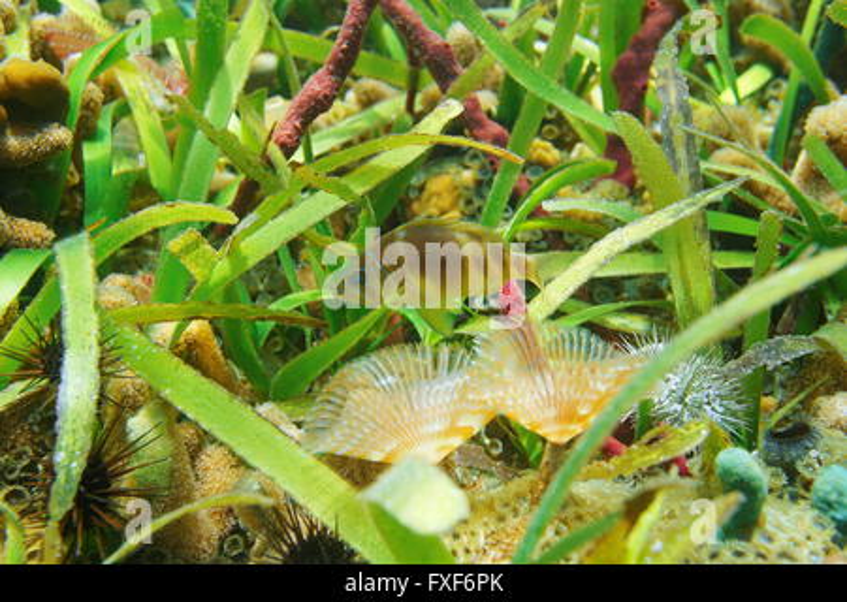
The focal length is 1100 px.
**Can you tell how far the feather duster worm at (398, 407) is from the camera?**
36.9 cm

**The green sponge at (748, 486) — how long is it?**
2.9 cm

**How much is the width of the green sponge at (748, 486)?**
1.4 cm

